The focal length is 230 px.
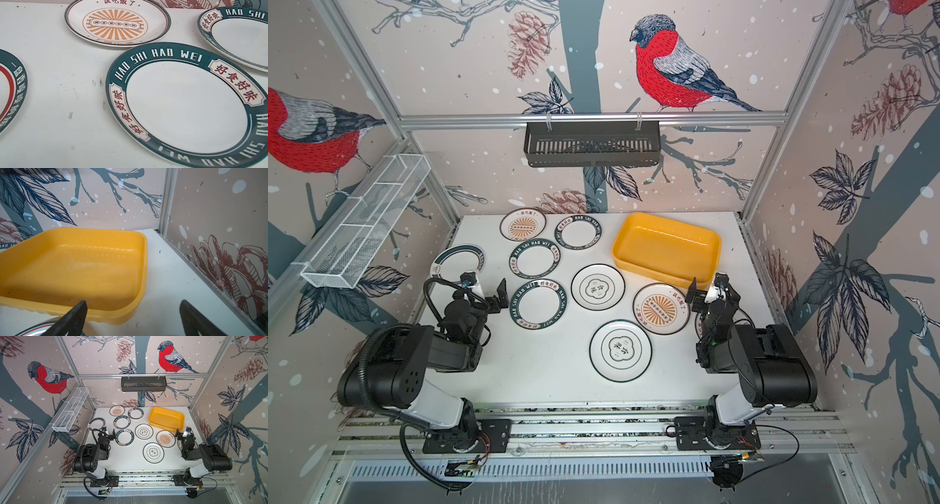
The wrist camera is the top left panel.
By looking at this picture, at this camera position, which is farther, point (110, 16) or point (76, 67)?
point (110, 16)

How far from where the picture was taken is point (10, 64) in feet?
0.914

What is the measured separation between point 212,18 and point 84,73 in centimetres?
25.7

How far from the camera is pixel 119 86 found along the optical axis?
28.2 centimetres

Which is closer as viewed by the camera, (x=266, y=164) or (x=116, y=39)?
(x=266, y=164)

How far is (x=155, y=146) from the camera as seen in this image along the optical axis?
229 mm

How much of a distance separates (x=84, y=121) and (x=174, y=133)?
0.093m

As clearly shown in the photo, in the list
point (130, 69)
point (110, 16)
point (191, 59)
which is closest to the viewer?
point (130, 69)

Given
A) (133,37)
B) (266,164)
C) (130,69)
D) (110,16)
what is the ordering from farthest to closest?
(110,16), (133,37), (130,69), (266,164)

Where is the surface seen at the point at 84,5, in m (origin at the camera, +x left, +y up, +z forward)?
(0.093, 0.138, 0.416)

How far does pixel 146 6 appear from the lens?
0.439 m

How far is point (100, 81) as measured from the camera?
30.0 cm

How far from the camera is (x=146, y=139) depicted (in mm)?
231

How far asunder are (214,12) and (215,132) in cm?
24.9

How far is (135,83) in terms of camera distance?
29.6 centimetres

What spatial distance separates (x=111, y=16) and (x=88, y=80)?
156mm

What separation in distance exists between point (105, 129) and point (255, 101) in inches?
6.74

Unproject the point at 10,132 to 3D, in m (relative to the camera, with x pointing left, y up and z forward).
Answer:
(0.127, -0.047, 0.229)

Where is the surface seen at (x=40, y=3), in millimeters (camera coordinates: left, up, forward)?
(196, 157, 449)

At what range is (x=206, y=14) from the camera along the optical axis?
1.404 ft

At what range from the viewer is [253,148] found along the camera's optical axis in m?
0.249

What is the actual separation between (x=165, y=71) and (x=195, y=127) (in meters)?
0.082

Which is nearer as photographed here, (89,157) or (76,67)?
(89,157)
